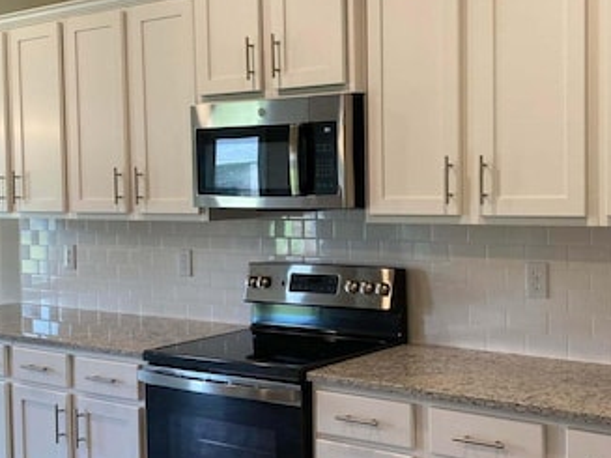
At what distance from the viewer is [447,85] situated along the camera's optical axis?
9.06 feet

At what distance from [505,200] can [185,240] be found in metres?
1.81

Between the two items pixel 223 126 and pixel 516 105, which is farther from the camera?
pixel 223 126

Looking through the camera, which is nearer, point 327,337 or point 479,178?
point 479,178

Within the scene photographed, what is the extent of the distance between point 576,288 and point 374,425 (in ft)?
2.69

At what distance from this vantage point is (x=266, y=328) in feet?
12.0

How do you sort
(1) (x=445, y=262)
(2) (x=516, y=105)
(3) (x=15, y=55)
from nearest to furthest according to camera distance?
(2) (x=516, y=105) → (1) (x=445, y=262) → (3) (x=15, y=55)

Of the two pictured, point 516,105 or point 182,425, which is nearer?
point 516,105

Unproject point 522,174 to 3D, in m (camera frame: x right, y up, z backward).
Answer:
(0.66, 0.17, -2.63)

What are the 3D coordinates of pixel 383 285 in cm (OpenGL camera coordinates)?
(29, -21, -325)

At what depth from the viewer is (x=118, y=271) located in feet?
14.2

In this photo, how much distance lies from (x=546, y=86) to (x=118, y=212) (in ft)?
6.56

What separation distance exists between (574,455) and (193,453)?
1424 mm

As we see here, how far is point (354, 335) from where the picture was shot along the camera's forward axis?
11.0 feet

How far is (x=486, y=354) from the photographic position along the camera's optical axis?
3.01 metres

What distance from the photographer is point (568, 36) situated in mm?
2511

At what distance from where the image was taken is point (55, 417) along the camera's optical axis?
3.67 meters

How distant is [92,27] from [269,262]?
1.28m

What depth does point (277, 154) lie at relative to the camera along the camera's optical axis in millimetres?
3133

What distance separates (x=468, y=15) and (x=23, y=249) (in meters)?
3.01

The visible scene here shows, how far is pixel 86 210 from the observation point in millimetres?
3957

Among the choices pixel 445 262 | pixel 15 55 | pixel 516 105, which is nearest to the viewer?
pixel 516 105

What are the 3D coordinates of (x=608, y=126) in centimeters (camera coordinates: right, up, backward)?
(87, 30, -245)
